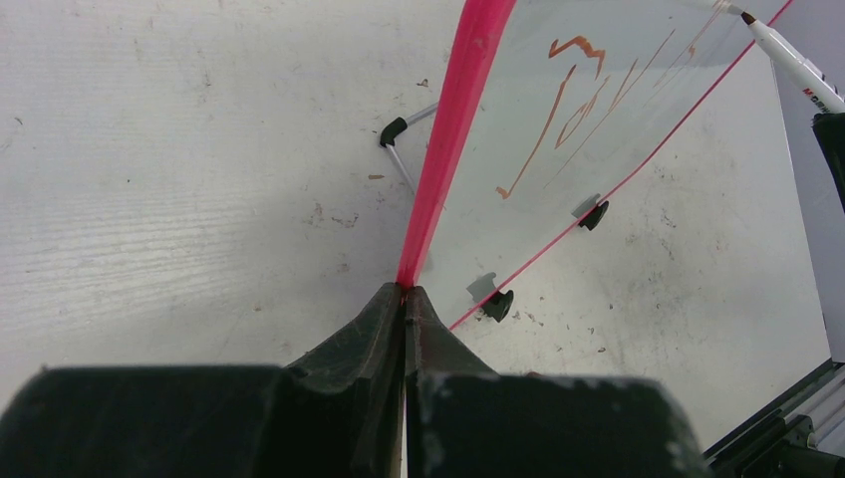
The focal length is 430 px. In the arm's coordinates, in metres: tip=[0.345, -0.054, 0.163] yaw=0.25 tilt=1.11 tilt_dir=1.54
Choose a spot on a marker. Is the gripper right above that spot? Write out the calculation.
Marker: pixel (805, 75)
Spot straight below the gripper: (295, 299)
Gap right in the picture ≈ 0.182 m
Gap up in the picture ≈ 0.106 m
Picture right, in the arm's axes = (cos(yaw), sin(yaw)) = (cos(0.25), sin(0.25)) = (0.969, 0.247)
Picture up, in the arm's axes = (-sin(yaw), cos(yaw)) = (-0.247, 0.969)
Move = gap right · picture right + gap up · picture up = 0.182 · (0.969, 0.247) + 0.106 · (-0.247, 0.969) = (0.150, 0.148) m
Goal = tip + move = (0.345, -0.054) + (0.150, 0.148) = (0.495, 0.094) m
Distance to move = √(0.150² + 0.148²) = 0.211 m
Lined up (within 0.02 m)? 0.211 ≥ 0.02, so no
